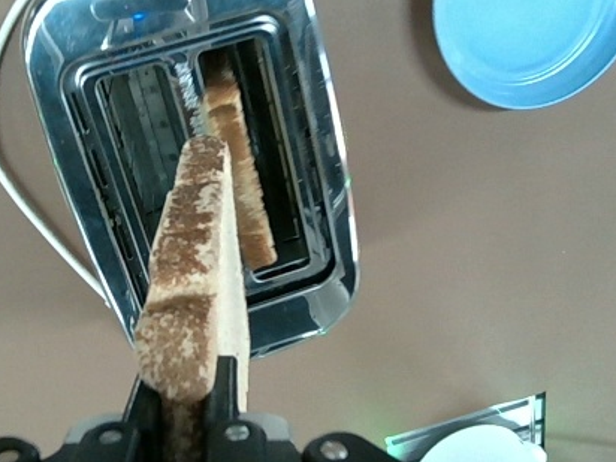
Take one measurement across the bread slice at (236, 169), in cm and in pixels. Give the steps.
Actual span ≈ 11.5 cm
Edge pixels: (211, 53), (258, 268)
Span in the image = √((258 − 211)² + (268 − 53)²) = 220 px
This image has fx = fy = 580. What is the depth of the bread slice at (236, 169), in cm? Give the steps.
Depth = focal length × actual span / span in the image = 580 × 11.5 / 220 = 30.3 cm
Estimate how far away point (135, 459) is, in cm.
11.2
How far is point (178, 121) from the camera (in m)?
0.304
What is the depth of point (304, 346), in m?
0.587
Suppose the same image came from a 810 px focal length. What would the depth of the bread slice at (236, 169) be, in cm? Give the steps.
Depth = focal length × actual span / span in the image = 810 × 11.5 / 220 = 42.3 cm
